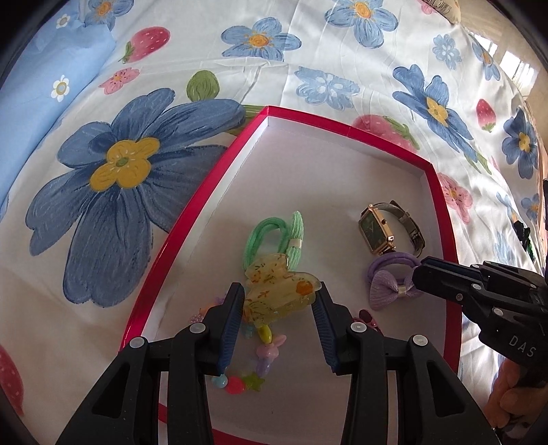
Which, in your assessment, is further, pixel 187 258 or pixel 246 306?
pixel 187 258

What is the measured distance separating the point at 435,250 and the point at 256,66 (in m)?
0.347

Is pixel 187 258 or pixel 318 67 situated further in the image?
pixel 318 67

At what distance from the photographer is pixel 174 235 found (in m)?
0.122

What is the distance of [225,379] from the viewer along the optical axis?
0.330 ft

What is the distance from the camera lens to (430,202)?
0.188 metres

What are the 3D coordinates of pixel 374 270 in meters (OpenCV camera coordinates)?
(0.071, 0.026, 0.141)

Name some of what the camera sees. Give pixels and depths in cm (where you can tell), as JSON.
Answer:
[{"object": "colourful bead bracelet", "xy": [257, 359]}, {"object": "green bow hair tie", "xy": [274, 236]}, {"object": "gold watch", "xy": [384, 229], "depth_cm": 14.4}, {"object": "red-rimmed box", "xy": [219, 192], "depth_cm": 16.3}, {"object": "purple bow hair tie", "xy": [390, 281]}]

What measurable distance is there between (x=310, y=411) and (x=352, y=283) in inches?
3.73

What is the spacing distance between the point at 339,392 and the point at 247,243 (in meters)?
0.120

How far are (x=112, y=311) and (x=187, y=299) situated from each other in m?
0.060

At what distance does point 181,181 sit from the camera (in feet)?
0.529

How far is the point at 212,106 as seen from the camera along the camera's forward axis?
0.711 ft

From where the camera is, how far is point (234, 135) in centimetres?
19.6

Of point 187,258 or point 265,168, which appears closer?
point 187,258

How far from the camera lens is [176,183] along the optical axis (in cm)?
16.0

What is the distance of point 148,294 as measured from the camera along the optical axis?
0.104 meters

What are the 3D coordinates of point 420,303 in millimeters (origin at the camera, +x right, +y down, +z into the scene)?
(116, 56, 136)
